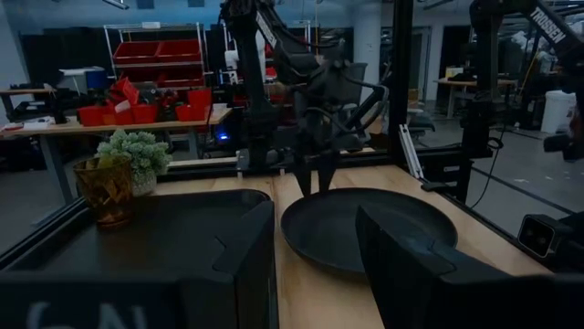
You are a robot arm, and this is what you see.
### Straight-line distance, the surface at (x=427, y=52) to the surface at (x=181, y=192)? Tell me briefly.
Approximately 4.60 metres.

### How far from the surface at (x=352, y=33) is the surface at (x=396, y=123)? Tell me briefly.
My estimate is 4.17 metres.

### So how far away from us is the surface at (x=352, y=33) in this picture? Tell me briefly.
4.41 metres or so.

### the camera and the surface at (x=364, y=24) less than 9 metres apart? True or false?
true

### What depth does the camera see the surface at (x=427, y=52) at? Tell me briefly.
4.30 metres or so.

